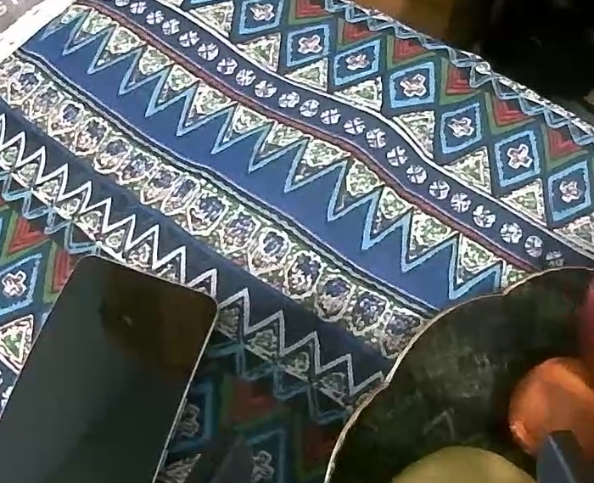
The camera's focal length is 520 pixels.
<question>quick q: the point at (x=311, y=186) under 59 centimeters from the cam? Reply YES or NO.</question>
<answer>YES</answer>
<question>Is the point at (x=535, y=233) less than 40 centimeters away from where the picture was taken? Reply YES or NO.</question>
<answer>YES</answer>
<question>Estimate the distance from the camera to the point at (x=383, y=288). (in centimetres) Digits only.</question>
<answer>24.2</answer>
<question>For this photo, is the point at (x=378, y=251) or the point at (x=565, y=88) closer to the camera?</question>
<answer>point at (x=378, y=251)</answer>
<question>is the camera less than 10 centimeters away from the point at (x=346, y=366)
Reply YES or NO.</question>
<answer>NO</answer>
<question>Quick one: depth of the point at (x=389, y=258) in centimetres? Digits only.</question>
<answer>24.9</answer>
